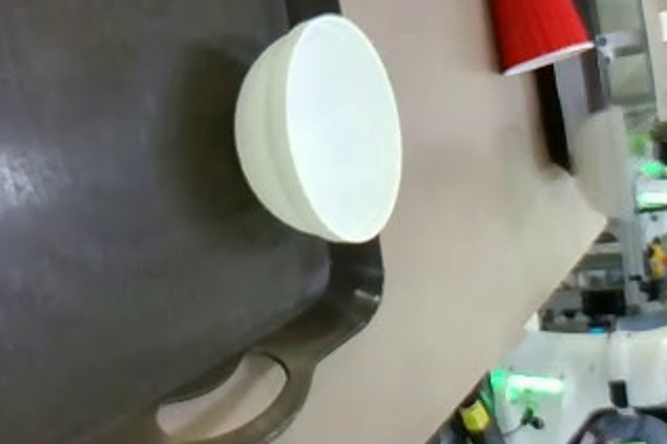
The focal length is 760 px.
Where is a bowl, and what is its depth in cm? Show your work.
Pixel: (315, 116)
Edges: (318, 17), (318, 235)
Span in the image = 235 - 17 = 218 px
True span ≈ 10.2 cm
Depth = focal length * true span / span in the image = 760 * 10.2 / 218 = 35.6 cm
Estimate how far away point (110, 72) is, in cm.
30.5
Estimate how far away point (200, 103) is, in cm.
35.5
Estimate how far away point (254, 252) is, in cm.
38.5
